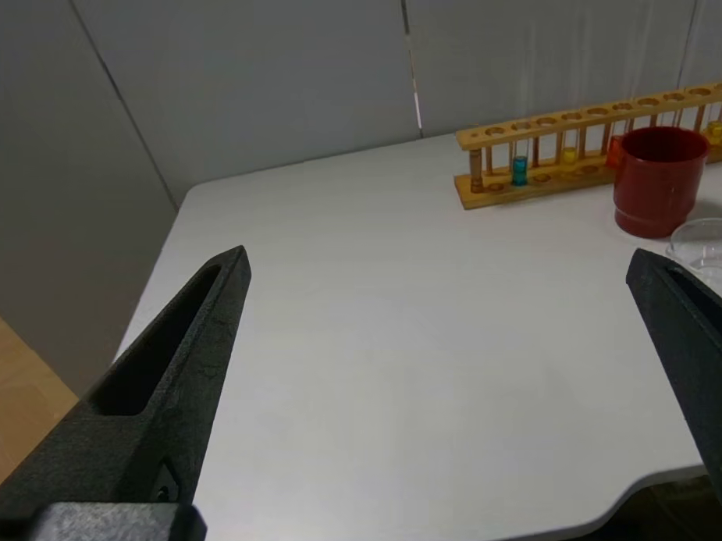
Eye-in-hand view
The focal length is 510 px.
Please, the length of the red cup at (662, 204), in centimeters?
around 11.4 centimeters
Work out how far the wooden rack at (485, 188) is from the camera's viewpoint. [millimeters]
around 605 millimeters
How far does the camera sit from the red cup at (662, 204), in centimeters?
around 47.9 centimeters
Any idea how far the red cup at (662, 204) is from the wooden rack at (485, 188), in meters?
around 0.198 meters
